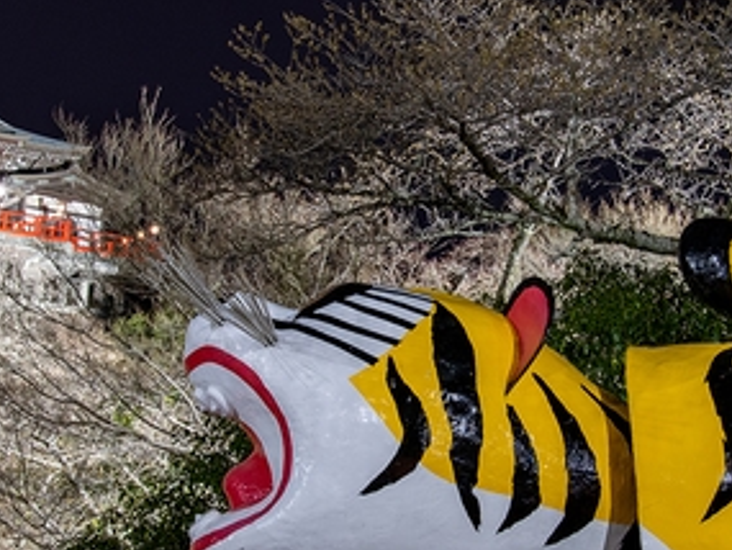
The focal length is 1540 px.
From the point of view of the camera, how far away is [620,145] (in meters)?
11.1

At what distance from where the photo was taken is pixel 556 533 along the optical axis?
4.50 meters

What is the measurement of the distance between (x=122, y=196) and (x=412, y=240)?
2.53 metres

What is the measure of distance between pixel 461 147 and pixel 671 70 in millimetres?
1485

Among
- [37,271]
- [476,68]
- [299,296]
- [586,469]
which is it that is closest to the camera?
[586,469]

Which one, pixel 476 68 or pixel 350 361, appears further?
pixel 476 68

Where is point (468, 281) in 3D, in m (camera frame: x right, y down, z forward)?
(1.05, 0.07, 15.69)

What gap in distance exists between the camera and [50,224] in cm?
2218

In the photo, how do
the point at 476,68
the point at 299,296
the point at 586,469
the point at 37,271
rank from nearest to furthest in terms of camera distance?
the point at 586,469 → the point at 476,68 → the point at 299,296 → the point at 37,271

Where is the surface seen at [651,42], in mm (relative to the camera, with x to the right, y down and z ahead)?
(1844, -1496, 9952)

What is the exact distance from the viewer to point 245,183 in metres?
10.7

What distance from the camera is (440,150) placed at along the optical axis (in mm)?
10333

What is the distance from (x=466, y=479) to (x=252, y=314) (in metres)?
0.80

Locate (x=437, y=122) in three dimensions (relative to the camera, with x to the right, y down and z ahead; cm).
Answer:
(46, -97, 987)

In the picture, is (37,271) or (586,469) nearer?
(586,469)

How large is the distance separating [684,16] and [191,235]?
3.77 metres

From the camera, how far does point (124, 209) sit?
43.6ft

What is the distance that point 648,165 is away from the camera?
1132cm

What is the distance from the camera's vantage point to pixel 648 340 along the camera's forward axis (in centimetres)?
802

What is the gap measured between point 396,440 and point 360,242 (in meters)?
8.99

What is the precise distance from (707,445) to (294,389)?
120 cm

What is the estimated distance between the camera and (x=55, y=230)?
765 inches

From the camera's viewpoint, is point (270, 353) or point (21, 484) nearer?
point (270, 353)
